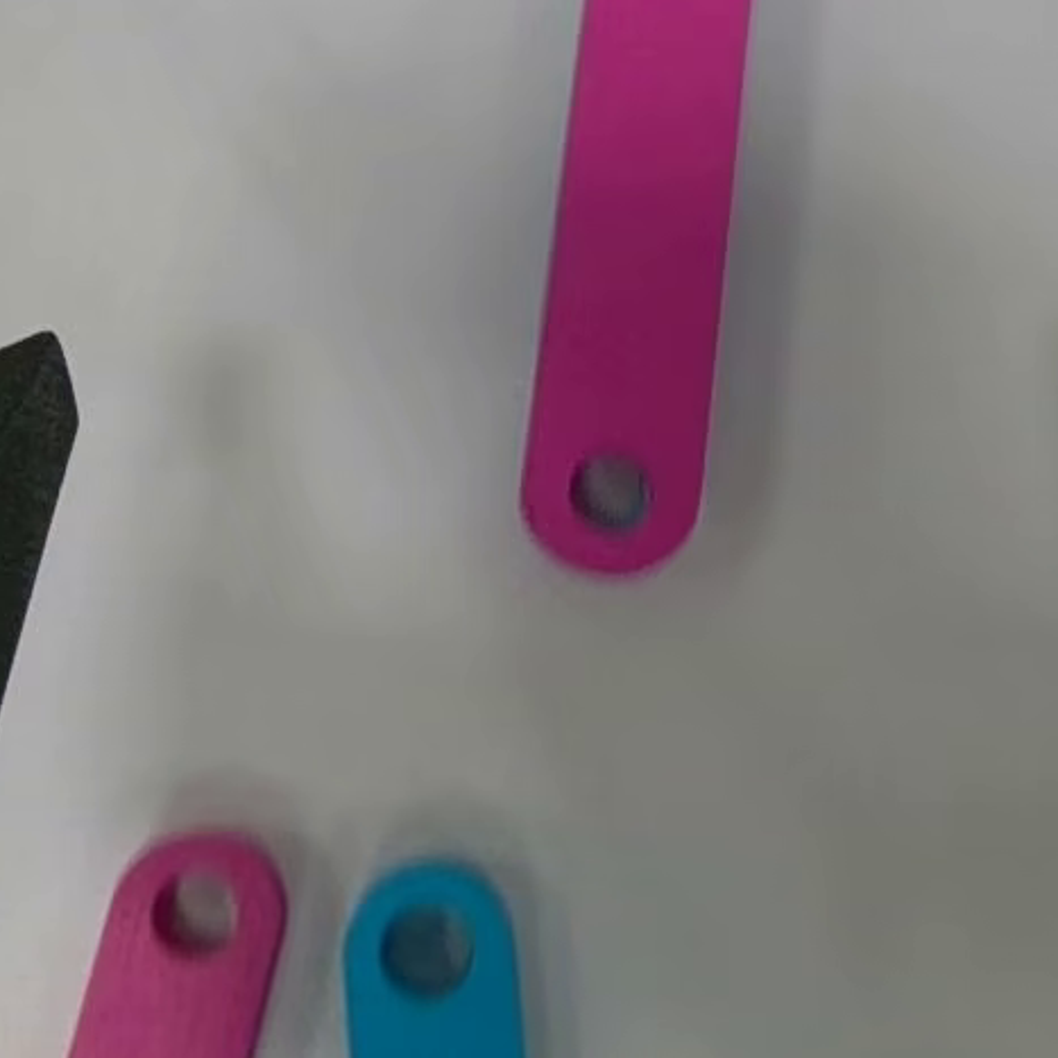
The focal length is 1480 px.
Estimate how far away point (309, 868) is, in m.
0.16
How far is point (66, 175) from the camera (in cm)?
18.0
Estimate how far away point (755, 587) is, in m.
0.17
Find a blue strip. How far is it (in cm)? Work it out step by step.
Location: (436, 1041)
Edge pixels: (350, 1046), (524, 1033)
Span in pixels = sqrt((524 - 350)^2 + (1046 - 1033)^2) = 174 px
True span: about 1.8 cm
Distance = focal length * true span / span in pixels = 1480 * 1.8 / 174 = 15.3 cm
